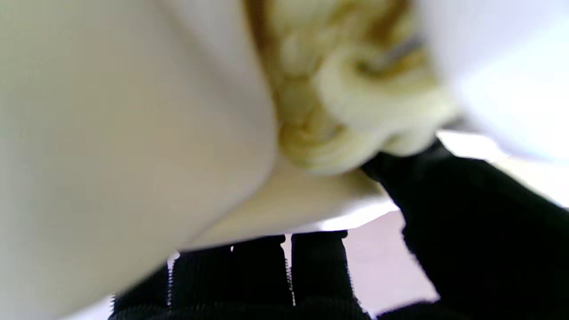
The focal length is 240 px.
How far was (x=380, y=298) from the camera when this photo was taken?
1.157 ft

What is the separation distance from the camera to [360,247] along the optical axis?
36.4 cm

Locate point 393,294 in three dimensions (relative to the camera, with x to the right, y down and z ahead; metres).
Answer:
(0.173, 0.196, 0.349)

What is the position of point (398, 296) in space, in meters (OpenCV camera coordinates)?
(0.179, 0.198, 0.348)

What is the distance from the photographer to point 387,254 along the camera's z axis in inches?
13.98

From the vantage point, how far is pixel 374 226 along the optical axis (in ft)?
1.192

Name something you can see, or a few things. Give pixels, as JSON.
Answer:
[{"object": "fabric", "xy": [134, 134]}]

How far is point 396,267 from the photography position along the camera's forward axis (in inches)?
13.84

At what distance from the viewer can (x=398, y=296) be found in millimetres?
348

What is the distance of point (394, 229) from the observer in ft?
1.167

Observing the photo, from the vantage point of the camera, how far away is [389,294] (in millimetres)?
351
